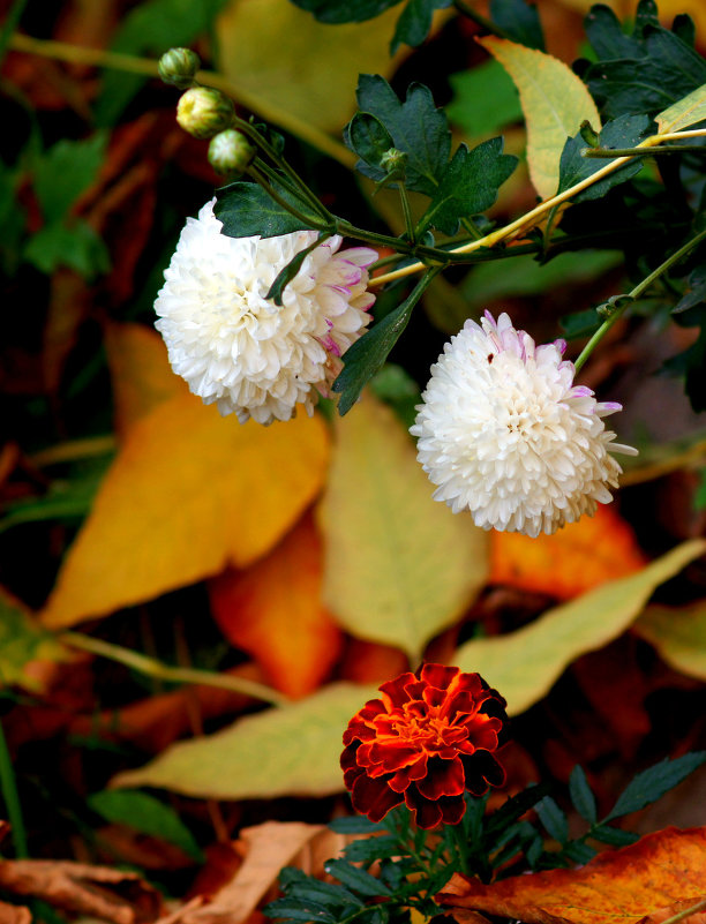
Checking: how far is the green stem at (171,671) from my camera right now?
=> about 18 inches
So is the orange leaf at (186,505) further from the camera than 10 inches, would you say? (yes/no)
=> yes
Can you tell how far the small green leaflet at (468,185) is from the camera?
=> about 12 inches
